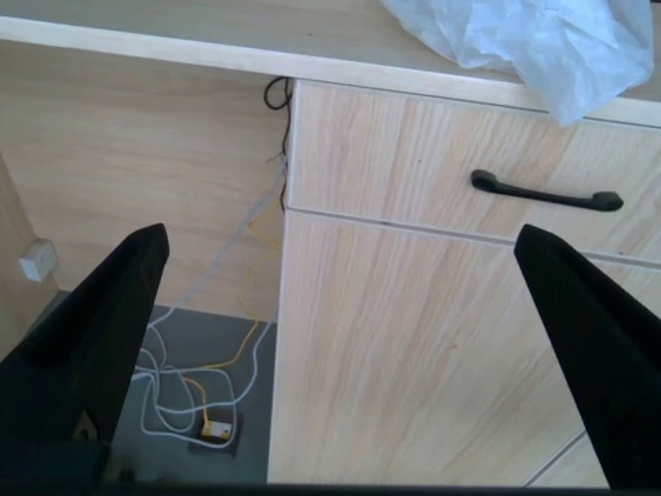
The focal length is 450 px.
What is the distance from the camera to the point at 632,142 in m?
0.362

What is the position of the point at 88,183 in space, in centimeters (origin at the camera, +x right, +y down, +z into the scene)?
(-56.6, -14.9, 103.8)

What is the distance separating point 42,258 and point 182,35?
1044 millimetres

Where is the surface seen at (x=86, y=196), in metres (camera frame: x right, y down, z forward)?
(-0.586, -0.123, 1.061)

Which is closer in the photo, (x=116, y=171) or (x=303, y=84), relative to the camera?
(x=303, y=84)

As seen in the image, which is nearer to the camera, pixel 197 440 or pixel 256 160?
pixel 256 160

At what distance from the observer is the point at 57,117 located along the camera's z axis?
92.8 cm

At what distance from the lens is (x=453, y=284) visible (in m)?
0.476

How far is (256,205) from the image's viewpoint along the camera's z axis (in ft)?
3.407

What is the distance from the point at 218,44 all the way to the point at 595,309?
327 mm

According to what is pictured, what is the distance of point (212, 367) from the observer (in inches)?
46.22

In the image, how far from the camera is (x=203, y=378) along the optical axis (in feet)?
3.787

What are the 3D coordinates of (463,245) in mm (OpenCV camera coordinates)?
(126, -2, 441)

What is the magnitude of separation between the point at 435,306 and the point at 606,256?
0.168 metres

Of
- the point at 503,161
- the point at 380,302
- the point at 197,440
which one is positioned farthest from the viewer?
the point at 197,440

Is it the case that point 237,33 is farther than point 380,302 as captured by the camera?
No

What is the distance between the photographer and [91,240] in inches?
45.68

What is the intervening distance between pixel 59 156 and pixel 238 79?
18.51 inches

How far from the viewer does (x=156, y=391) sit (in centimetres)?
111.8

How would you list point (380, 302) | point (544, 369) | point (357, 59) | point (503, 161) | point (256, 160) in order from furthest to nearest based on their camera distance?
point (256, 160) > point (544, 369) > point (380, 302) > point (503, 161) > point (357, 59)

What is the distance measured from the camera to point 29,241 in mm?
1136

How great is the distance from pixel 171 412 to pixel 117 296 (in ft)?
3.686

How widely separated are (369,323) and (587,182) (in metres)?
0.261
